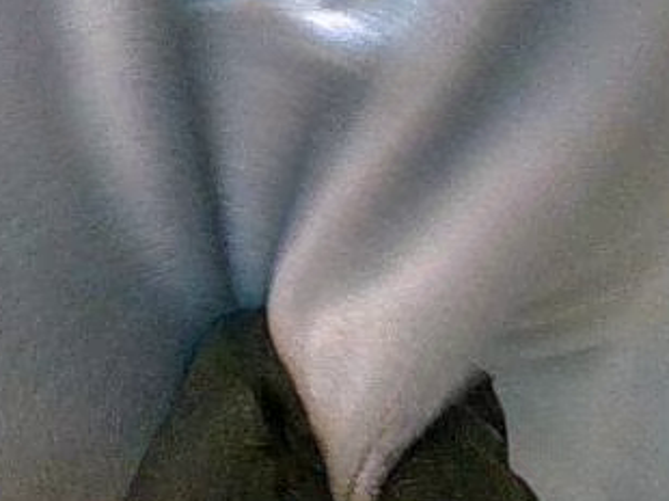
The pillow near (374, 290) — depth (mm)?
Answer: Maybe 71 mm.
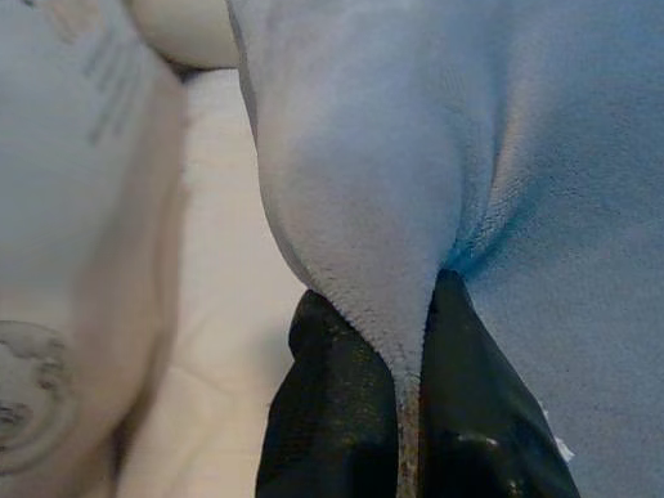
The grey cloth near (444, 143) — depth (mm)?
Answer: Maybe 92 mm.
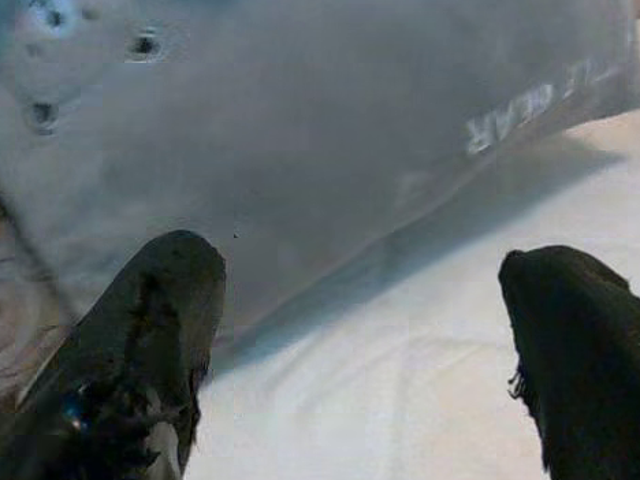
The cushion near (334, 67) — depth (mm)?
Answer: Maybe 278 mm.
